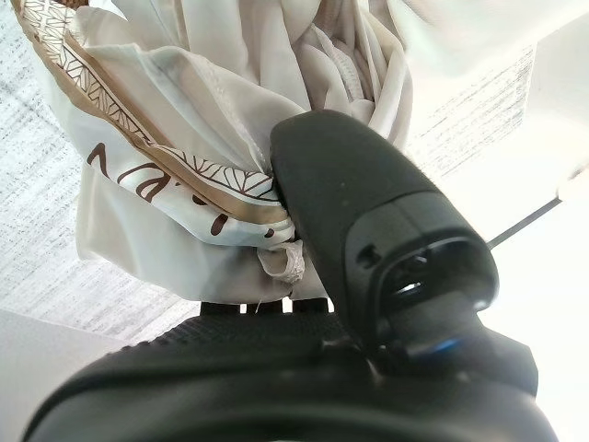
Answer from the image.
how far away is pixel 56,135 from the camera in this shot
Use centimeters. 73.7 centimeters, roughly.
